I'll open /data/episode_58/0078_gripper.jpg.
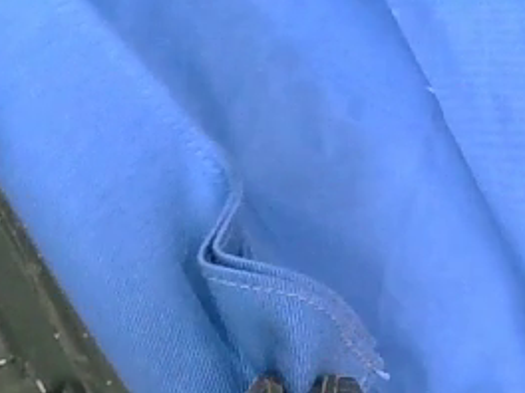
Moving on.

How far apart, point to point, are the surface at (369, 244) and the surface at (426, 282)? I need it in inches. around 1.1 inches
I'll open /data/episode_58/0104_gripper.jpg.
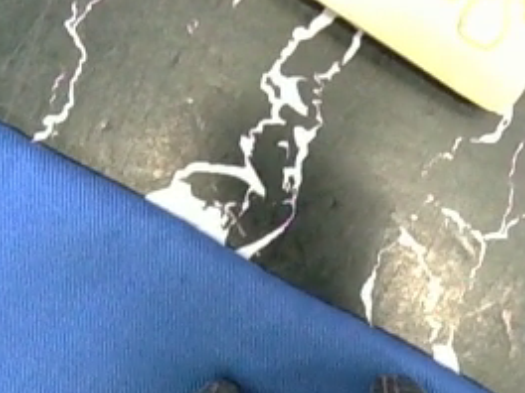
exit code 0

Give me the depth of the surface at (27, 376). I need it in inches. around 5.8 inches
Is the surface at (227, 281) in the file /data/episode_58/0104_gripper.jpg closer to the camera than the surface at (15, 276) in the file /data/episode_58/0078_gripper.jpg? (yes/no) yes
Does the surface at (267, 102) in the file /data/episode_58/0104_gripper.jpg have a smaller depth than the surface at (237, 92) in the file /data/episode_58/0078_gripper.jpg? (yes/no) yes
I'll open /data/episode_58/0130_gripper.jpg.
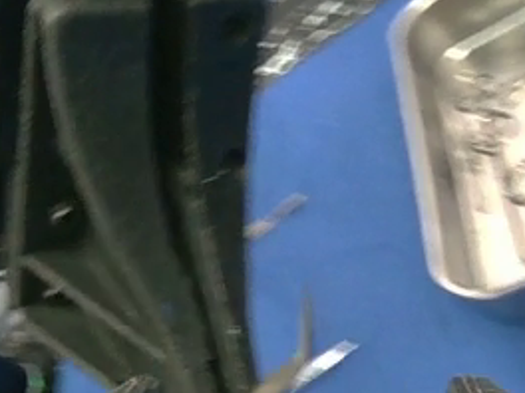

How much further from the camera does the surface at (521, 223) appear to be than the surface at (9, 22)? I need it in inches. around 9.7 inches
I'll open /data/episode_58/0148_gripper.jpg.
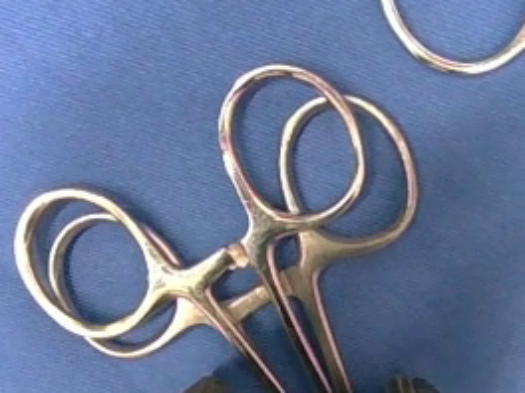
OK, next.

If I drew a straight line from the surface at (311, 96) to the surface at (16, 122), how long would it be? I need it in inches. around 2.0 inches
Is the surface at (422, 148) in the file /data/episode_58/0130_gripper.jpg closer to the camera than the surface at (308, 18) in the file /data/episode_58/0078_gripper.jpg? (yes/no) no
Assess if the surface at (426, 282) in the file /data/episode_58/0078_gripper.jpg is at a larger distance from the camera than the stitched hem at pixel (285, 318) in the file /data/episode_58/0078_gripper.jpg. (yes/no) yes
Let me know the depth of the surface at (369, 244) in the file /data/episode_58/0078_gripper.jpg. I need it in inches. around 12.5 inches
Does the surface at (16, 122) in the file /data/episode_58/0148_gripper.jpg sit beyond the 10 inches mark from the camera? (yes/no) no
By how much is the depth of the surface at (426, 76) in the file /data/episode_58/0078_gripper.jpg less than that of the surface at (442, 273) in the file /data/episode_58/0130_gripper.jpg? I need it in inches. 2.0 inches
